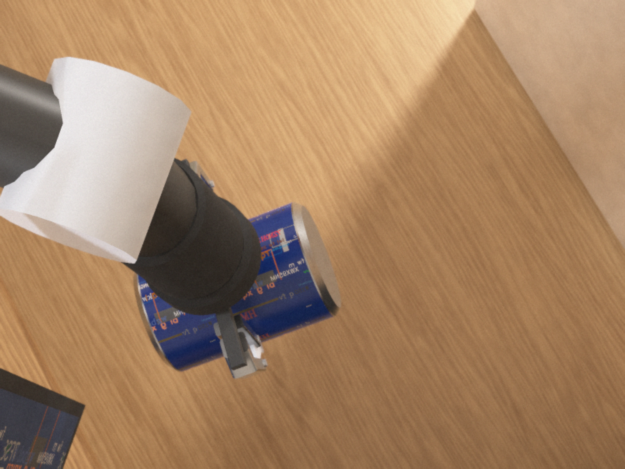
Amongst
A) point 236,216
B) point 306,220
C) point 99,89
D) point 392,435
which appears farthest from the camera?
point 392,435

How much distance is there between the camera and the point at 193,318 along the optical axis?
817 mm

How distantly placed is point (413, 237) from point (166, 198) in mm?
1220

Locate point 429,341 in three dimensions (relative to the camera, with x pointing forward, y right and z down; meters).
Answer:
(1.833, 0.155, 0.141)

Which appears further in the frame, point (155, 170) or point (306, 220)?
point (306, 220)

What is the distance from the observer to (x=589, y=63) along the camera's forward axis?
1603mm

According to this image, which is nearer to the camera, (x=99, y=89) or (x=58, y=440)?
(x=99, y=89)

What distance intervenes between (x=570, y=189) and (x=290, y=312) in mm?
1119

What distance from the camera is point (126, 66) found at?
1.910 m

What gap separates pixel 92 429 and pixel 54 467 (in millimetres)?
965

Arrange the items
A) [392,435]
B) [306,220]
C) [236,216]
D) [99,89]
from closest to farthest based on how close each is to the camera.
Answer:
[99,89] < [236,216] < [306,220] < [392,435]

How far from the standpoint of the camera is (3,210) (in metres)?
0.615

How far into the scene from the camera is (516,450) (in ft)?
5.918

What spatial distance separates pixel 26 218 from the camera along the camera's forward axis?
2.016 ft

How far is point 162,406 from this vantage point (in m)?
1.819

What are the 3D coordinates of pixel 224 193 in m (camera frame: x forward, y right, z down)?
(1.874, -0.119, -0.055)

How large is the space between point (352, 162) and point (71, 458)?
950mm

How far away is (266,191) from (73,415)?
3.337 ft

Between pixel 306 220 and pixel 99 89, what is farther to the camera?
pixel 306 220

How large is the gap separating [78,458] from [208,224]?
35.7 centimetres

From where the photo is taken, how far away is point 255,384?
182.4cm

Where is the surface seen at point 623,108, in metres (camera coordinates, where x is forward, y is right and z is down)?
(1.574, 0.354, -0.143)

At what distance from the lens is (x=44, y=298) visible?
1.848 metres
